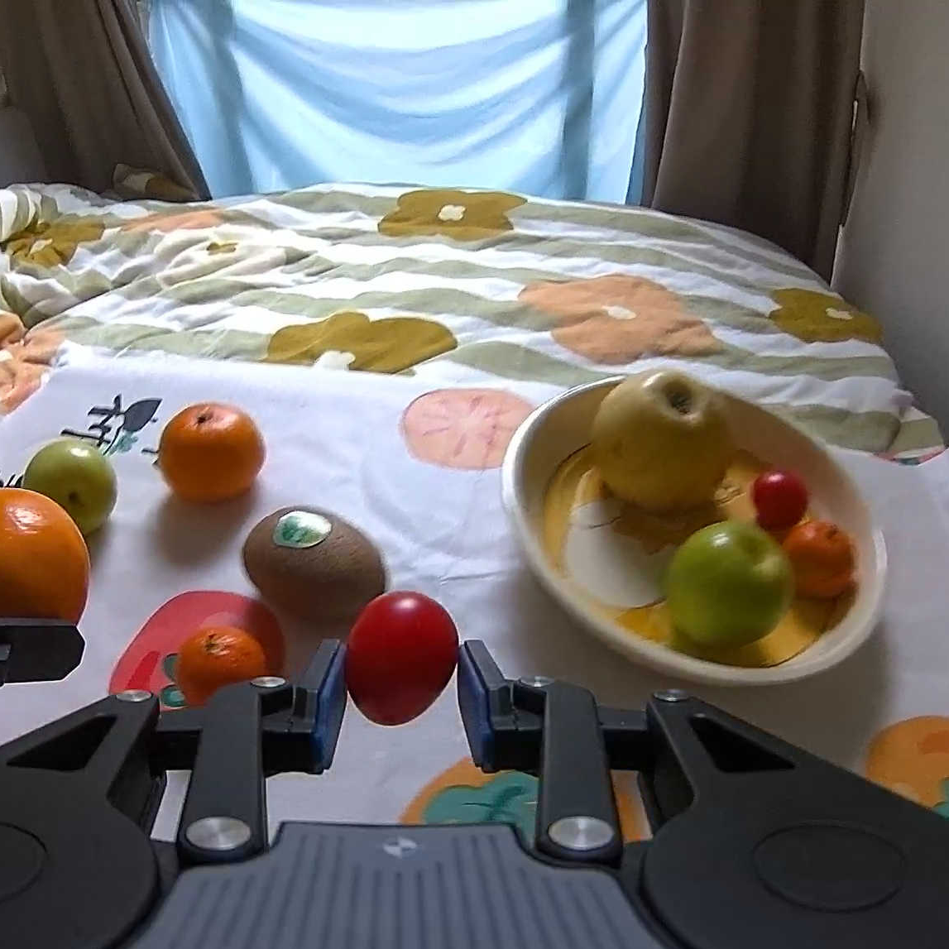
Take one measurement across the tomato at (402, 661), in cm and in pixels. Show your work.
Actual size ~ 3.0 cm
Endpoints: (402, 591), (402, 723)
Size in pixels = 723 - 591 = 132 px
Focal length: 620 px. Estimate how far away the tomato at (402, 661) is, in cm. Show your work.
Depth = focal length * actual size / size in pixels = 620 * 3.0 / 132 = 14.1 cm
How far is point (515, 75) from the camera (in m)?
1.22
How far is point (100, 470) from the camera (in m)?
0.29
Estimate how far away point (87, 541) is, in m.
0.31
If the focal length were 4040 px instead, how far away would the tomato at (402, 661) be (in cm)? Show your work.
Depth = focal length * actual size / size in pixels = 4040 * 3.0 / 132 = 91.8 cm
